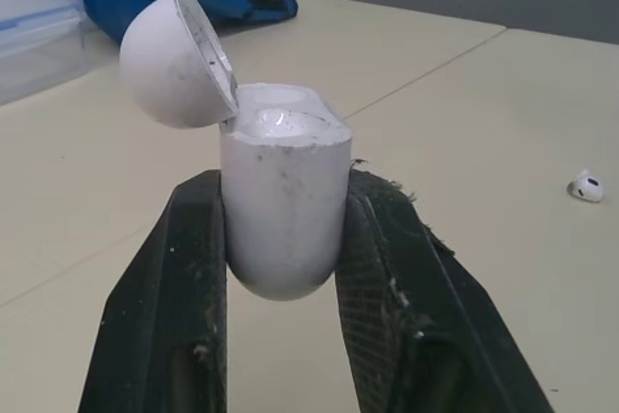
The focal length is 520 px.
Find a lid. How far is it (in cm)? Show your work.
Location: (166, 60)
Endpoints: (145, 8), (204, 127)
Size in the image = sqrt((204 - 145)**2 + (127 - 8)**2) = 133 px
Physical size ~ 2.0 cm
Distance from the camera = focal length * physical size / size in the image = 520 * 2.0 / 133 = 7.8 cm
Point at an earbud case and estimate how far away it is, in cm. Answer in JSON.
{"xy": [285, 203], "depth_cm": 7.4}
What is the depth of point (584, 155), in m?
0.348
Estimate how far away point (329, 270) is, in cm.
8.2
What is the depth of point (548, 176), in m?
0.327
